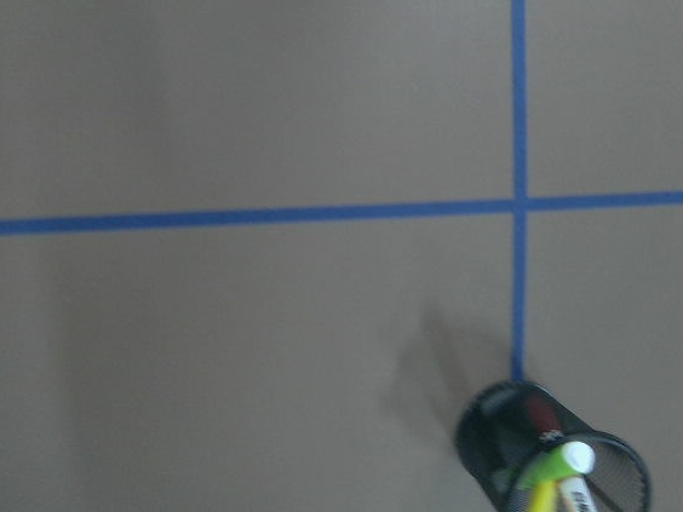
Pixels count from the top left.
Input: Give the depth of the spot at pixel 620,173 relative to the camera. In mm, please.
Output: 388mm
Input: What is the distance between the camera and the spot at pixel 468,413? In mm, please.
Output: 370mm
Input: Camera-to-spot at pixel 497,327 range? In mm, please.
Output: 395mm
Input: depth of the spot at pixel 231,508
In mm, please.
Output: 390mm
Input: From this vantage point, how far off is the spot at pixel 581,410? In mm, please.
Output: 413mm
Input: How far apart are the spot at pixel 493,408 and the spot at pixel 231,508 in real space, point to point? In mm, please.
Output: 191mm
Input: Report the depth value at the spot at pixel 493,408. In mm, please.
Output: 354mm
